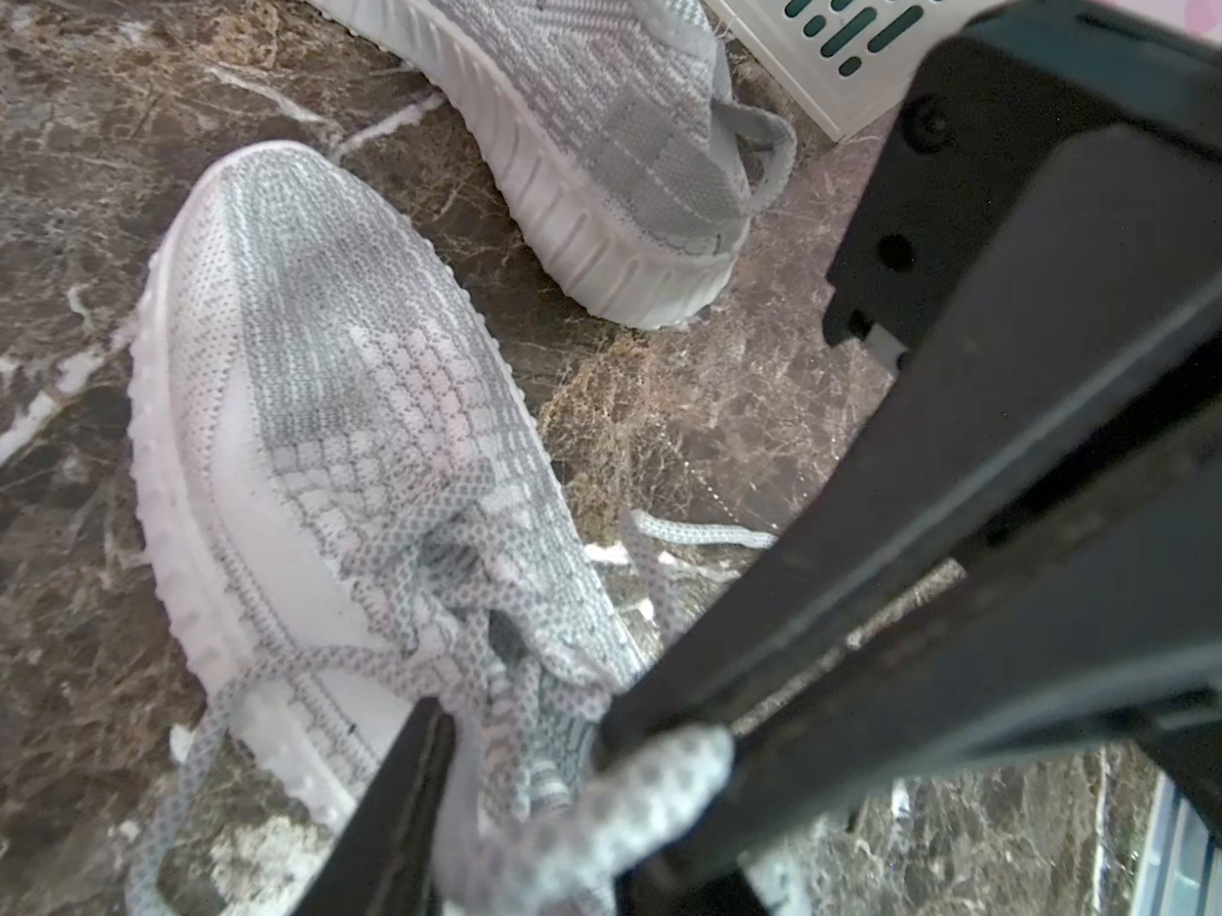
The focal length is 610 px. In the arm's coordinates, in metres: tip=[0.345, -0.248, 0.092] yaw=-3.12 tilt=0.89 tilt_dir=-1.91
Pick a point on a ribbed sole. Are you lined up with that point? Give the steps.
Ribbed sole: at (632, 285)
Going straight down, the gripper lands at: (417, 682)
Error right in the picture ≈ 0.053 m
Error up in the picture ≈ 0.107 m
Picture right, in the arm's axes = (cos(yaw), sin(yaw)) = (cos(-3.12), sin(-3.12)) = (-1.000, -0.022)
Picture up, in the arm's axes = (-sin(yaw), cos(yaw)) = (0.022, -1.000)
Move = error right × picture right + error up × picture up = 0.053 × (-1.000, -0.022) + 0.107 × (0.022, -1.000) = (-0.051, -0.108) m
Goal = tip + move = (0.345, -0.248) + (-0.051, -0.108) = (0.294, -0.356) m
Distance to move = √((-0.051)² + (-0.108)²) = 0.119 m
Lined up (within 0.02 m)? 0.119 ≥ 0.02, so no
